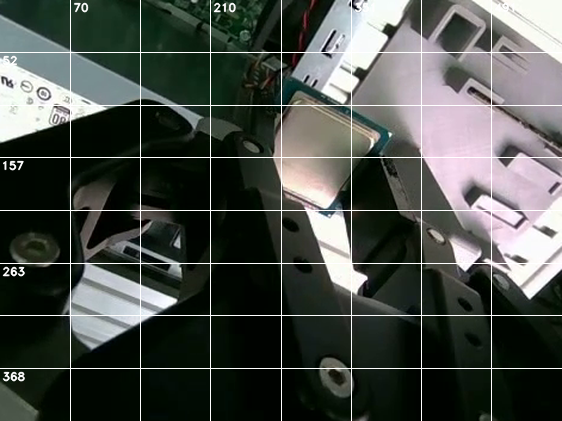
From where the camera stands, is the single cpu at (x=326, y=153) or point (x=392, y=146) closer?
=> the single cpu at (x=326, y=153)
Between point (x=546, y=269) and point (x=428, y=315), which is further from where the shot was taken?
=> point (x=546, y=269)
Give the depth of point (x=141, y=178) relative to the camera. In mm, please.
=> approx. 104 mm
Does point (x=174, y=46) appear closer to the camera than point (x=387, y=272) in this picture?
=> no
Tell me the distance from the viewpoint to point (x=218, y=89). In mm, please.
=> approx. 268 mm
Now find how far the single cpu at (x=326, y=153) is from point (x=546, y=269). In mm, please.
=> approx. 431 mm
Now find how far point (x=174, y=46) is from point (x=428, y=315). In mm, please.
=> approx. 251 mm
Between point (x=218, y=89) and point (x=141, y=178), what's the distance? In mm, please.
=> approx. 175 mm
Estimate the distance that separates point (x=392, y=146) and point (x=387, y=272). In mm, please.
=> approx. 295 mm
